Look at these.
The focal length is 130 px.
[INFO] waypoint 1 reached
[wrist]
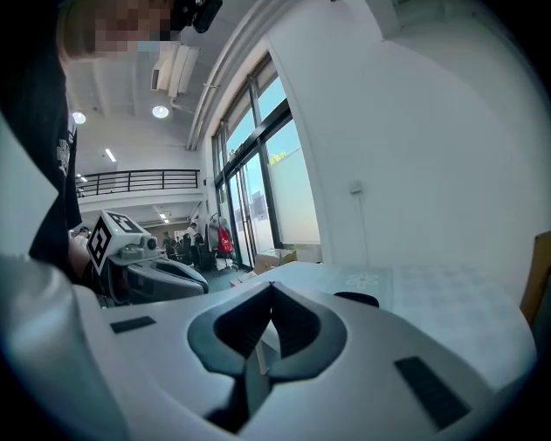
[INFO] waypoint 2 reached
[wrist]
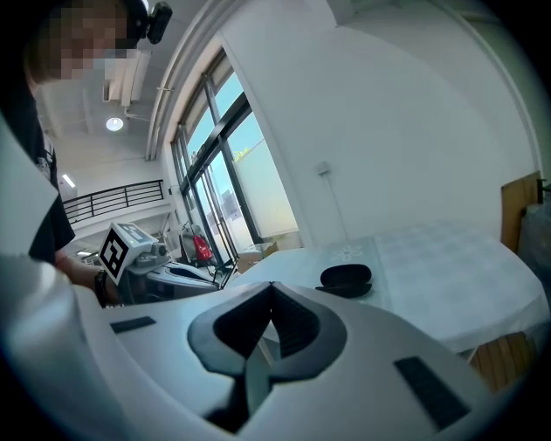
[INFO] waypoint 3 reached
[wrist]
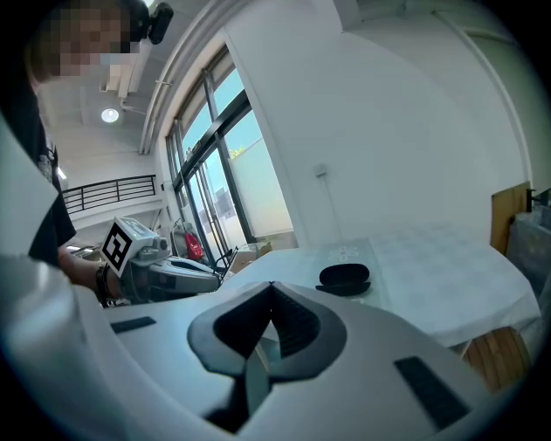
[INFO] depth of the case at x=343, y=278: 1.3 ft
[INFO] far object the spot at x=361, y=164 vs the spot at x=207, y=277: The spot at x=361, y=164
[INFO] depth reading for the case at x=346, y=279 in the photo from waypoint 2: 1.2 ft
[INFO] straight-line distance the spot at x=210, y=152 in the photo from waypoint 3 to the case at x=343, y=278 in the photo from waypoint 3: 8.4 ft
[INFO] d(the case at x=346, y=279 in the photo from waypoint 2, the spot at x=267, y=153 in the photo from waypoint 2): 5.0 ft
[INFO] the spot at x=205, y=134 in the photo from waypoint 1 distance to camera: 12.3 ft
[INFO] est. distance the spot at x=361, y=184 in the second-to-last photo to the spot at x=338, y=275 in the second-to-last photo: 2.2 ft
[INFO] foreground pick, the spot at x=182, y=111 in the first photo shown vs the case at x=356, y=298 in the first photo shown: The case at x=356, y=298 in the first photo shown
